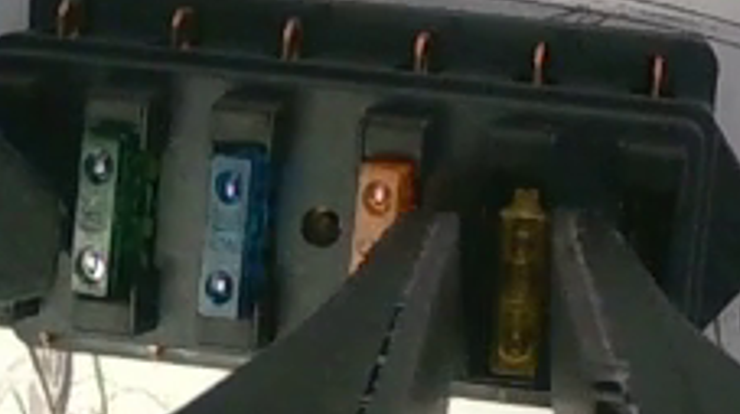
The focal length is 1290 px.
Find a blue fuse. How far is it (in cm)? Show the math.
Location: (239, 171)
Opposite edges: (228, 316), (244, 144)
Span in the image = √((244 - 228)² + (316 - 144)²) = 173 px
Actual span ≈ 2.1 cm
Distance = focal length · actual span / span in the image = 1290 · 2.1 / 173 = 15.7 cm
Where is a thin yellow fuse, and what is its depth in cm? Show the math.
Location: (523, 226)
Opposite edges: (515, 377), (529, 191)
Span in the image = √((529 - 515)² + (377 - 191)²) = 187 px
Actual span ≈ 2.3 cm
Distance = focal length · actual span / span in the image = 1290 · 2.3 / 187 = 15.9 cm
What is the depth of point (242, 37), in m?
0.171
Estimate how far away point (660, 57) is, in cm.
17.0
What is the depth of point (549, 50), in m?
0.169
